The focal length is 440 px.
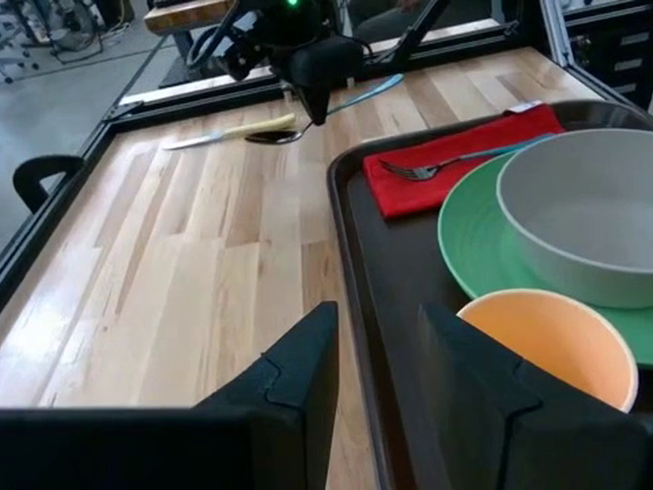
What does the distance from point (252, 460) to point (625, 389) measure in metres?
0.217

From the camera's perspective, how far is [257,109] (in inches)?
29.35

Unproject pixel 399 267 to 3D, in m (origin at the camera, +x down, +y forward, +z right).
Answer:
(0.020, 0.400, 0.067)

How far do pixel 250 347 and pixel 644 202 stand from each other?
0.354 meters

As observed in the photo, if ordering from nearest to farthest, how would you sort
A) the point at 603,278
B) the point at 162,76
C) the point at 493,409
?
1. the point at 493,409
2. the point at 603,278
3. the point at 162,76

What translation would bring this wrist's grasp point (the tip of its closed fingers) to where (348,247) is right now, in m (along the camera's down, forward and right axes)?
(-0.018, 0.306, 0.007)

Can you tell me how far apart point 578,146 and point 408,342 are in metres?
0.225

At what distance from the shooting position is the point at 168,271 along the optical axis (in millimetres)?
468

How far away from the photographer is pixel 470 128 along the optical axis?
53.6cm

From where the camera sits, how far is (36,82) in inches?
174.24

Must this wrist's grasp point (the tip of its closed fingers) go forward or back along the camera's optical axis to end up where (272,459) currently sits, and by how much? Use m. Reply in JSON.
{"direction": "back", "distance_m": 0.062}

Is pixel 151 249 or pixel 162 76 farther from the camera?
pixel 162 76

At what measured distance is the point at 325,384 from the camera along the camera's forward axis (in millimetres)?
80

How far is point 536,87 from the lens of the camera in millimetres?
612

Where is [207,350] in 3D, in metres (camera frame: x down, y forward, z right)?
(0.089, 0.375, -0.100)

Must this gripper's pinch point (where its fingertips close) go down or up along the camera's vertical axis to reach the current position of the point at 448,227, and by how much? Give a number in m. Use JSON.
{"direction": "up", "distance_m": 0.035}

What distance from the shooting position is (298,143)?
62.6cm

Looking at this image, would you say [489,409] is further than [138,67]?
No

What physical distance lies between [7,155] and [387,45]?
3362 mm

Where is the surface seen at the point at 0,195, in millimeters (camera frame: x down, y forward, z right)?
(-300, 2719, -1967)

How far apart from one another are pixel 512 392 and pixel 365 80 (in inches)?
29.54

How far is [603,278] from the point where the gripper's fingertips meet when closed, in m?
0.231

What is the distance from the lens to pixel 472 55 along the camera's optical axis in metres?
0.739

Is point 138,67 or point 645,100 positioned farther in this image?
point 138,67

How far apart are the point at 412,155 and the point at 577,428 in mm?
495

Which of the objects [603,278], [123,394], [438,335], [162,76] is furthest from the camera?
[162,76]

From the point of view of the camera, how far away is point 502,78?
65.7 cm
